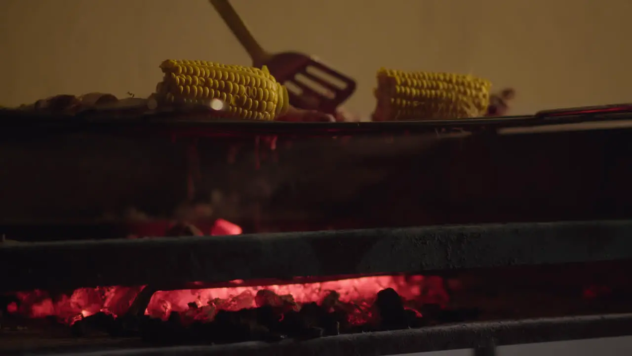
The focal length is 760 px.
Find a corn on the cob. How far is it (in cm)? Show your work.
Position in the image: (224, 87)
Opposite edges: (165, 77), (288, 100)
Size in the image = √((288 - 165)² + (100 - 77)²) = 125 px
True size ≈ 8.7 cm
Depth = focal length · true size / size in the image = 760 · 8.7 / 125 = 52.9 cm
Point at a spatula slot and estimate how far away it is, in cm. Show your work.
Position in the image: (327, 76)
Opposite edges: (306, 67), (347, 85)
Size in the image = √((347 - 306)² + (85 - 67)²) = 45 px
True size ≈ 4.6 cm
Depth = focal length · true size / size in the image = 760 · 4.6 / 45 = 77.7 cm
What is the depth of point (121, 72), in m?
0.73
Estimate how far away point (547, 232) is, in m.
0.50
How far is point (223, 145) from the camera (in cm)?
58.3
